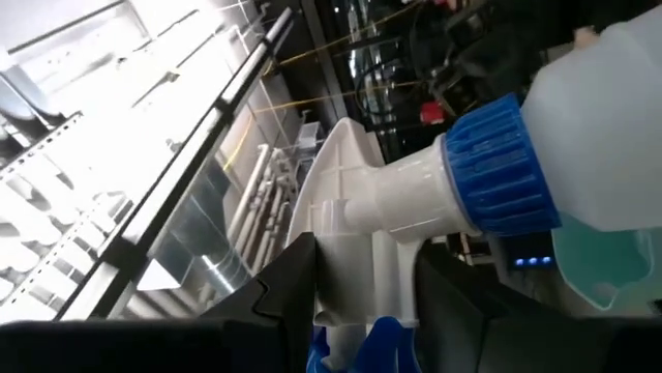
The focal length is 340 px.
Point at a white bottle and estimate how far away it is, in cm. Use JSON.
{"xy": [592, 109], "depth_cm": 7.0}
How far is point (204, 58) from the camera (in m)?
3.257
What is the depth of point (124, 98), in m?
2.339
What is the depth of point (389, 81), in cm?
448.6
